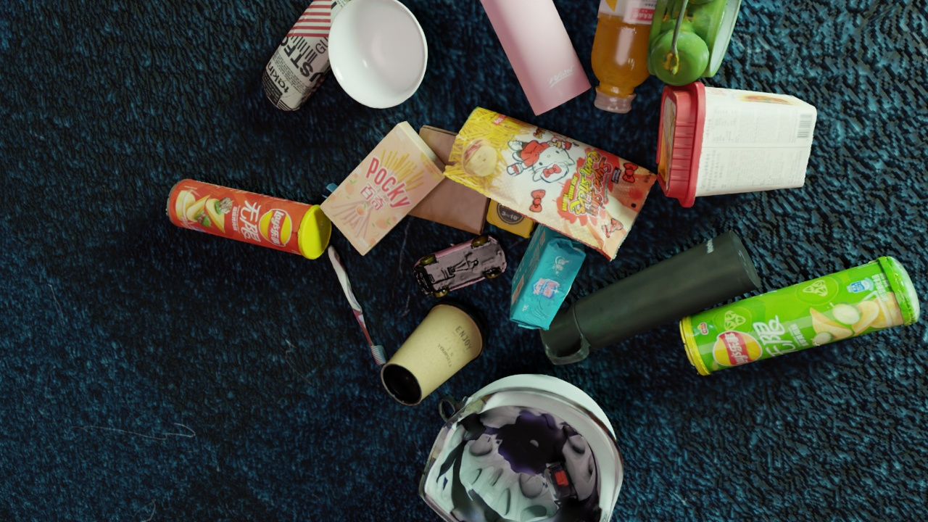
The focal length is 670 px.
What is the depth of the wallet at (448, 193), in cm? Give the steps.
Edges: (449, 131), (449, 226)
Real size parallel to the image plane ≈ 11.5 cm
Apparent size = 226 − 131 = 95 px
Depth = focal length × real size / apparent size = 670 × 11.5 / 95 = 81.1 cm
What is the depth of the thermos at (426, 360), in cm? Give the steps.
Edges: (472, 314), (391, 396)
Real size parallel to the image plane ≈ 14.6 cm
Apparent size = √((472 − 391)² + (396 − 314)²) = 115 px
Depth = focal length × real size / apparent size = 670 × 14.6 / 115 = 85.1 cm
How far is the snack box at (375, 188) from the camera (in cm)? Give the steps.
Edges: (427, 145), (340, 232)
Real size parallel to the image plane ≈ 15.0 cm
Apparent size = √((427 − 340)² + (232 − 145)²) = 123 px
Depth = focal length × real size / apparent size = 670 × 15.0 / 123 = 81.7 cm
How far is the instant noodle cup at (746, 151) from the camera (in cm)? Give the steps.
Edges: (657, 142), (812, 142)
Real size parallel to the image plane ≈ 15.0 cm
Apparent size = 812 − 657 = 155 px
Depth = focal length × real size / apparent size = 670 × 15.0 / 155 = 64.8 cm
